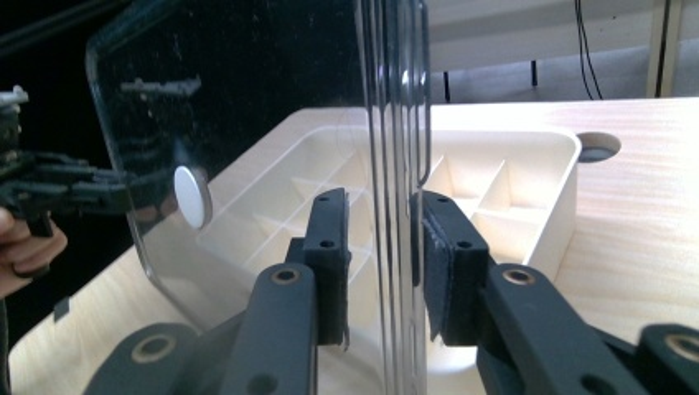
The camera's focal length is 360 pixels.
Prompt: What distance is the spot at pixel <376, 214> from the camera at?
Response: 3.2 in.

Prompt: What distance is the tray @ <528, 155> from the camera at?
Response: 11.1 in.

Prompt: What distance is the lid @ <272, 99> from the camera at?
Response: 6.3 in.

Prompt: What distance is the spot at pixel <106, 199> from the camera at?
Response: 11.2 in.

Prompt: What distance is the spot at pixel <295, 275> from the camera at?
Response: 2.8 in.

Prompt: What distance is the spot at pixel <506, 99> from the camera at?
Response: 64.5 in.

